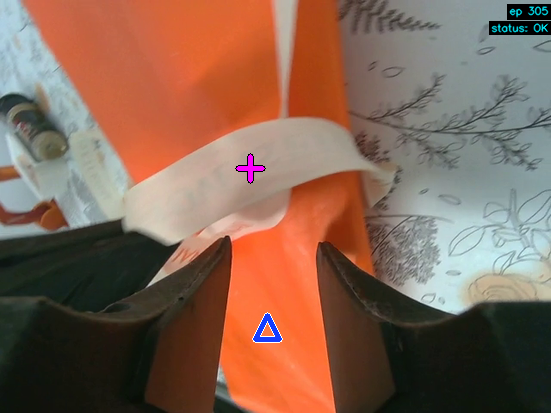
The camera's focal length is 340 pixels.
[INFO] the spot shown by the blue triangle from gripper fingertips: 10.3 cm
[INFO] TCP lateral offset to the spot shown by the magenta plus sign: Left: 0.7 cm
